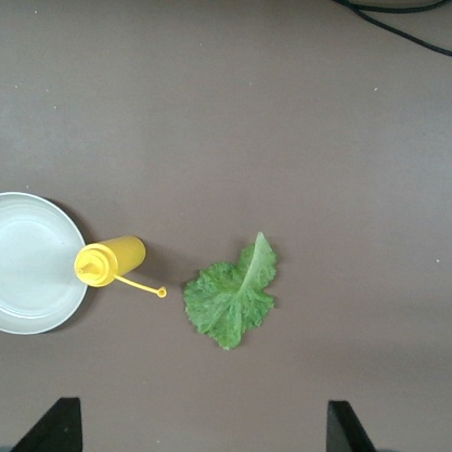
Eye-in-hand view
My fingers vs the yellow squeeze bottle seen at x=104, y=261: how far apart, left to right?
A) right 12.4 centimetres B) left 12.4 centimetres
B
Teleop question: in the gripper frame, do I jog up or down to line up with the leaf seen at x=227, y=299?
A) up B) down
B
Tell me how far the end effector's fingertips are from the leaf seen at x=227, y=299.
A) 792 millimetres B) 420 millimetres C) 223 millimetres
B
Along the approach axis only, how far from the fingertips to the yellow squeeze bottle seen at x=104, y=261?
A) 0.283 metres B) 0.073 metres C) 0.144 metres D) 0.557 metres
A
